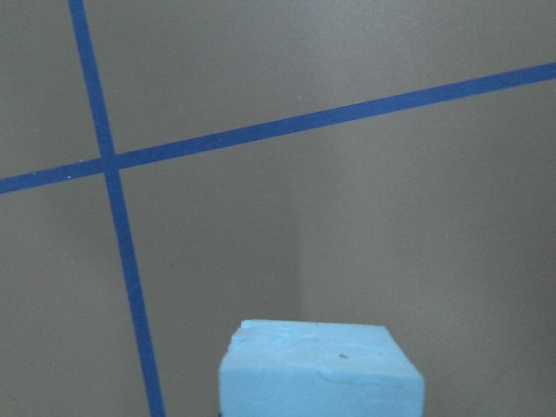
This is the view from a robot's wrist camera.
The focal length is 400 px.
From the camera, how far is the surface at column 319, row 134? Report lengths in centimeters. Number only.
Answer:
25.9
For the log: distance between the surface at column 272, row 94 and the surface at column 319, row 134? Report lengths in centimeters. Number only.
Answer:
4.0
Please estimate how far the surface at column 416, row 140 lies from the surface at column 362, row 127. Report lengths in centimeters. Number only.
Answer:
3.5
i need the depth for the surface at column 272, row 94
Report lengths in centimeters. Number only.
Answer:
26.1
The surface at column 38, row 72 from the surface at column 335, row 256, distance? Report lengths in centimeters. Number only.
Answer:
23.5
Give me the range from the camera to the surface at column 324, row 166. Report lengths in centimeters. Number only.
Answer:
25.9
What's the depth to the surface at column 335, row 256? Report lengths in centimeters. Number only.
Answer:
25.8
